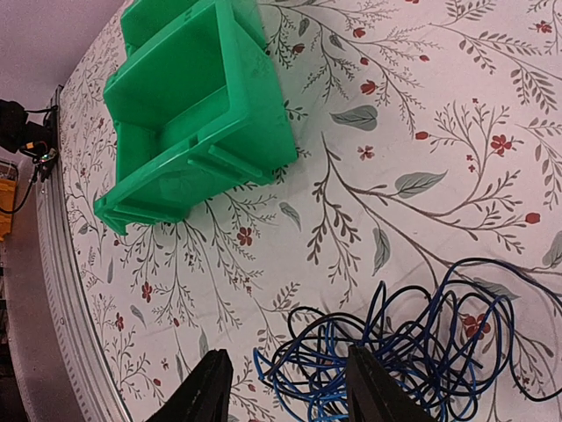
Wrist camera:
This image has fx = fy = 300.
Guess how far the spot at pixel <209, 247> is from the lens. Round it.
about 23 cm
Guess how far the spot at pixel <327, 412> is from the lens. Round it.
about 16 cm
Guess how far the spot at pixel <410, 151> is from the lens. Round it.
about 17 cm
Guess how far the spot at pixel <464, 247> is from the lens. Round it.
about 14 cm
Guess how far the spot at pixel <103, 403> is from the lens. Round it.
about 27 cm
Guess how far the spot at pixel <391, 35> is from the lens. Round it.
about 19 cm
